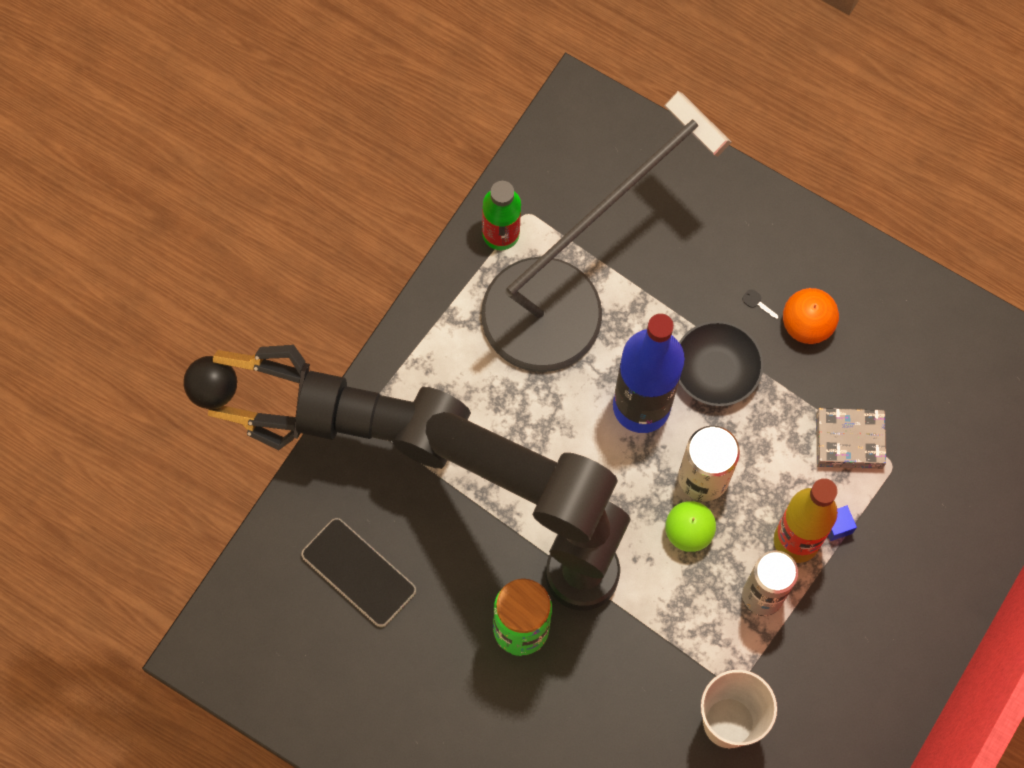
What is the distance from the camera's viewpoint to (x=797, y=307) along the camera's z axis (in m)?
2.800

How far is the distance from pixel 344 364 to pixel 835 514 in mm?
1296

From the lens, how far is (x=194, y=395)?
8.795 ft

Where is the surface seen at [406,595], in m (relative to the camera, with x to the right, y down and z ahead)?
(-0.132, 0.266, 2.724)

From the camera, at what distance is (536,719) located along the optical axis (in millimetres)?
2686

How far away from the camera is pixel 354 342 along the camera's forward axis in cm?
372.0

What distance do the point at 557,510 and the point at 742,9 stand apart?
178.3 centimetres

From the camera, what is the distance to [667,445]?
9.183 ft

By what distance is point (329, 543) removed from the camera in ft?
9.003

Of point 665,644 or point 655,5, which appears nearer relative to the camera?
point 665,644

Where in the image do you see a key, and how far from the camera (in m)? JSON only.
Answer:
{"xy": [755, 301], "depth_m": 2.864}

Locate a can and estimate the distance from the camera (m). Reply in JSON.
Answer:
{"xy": [708, 463], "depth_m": 2.665}

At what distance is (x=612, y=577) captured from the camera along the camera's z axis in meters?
2.706

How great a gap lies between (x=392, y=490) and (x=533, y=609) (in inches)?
11.52

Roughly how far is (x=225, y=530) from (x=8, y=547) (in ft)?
1.177

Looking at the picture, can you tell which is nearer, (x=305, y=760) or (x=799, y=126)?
(x=305, y=760)

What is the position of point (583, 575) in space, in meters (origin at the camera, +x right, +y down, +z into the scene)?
(0.087, 0.232, 2.630)

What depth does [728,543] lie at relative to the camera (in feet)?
9.051

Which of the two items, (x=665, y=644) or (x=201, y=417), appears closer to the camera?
(x=665, y=644)
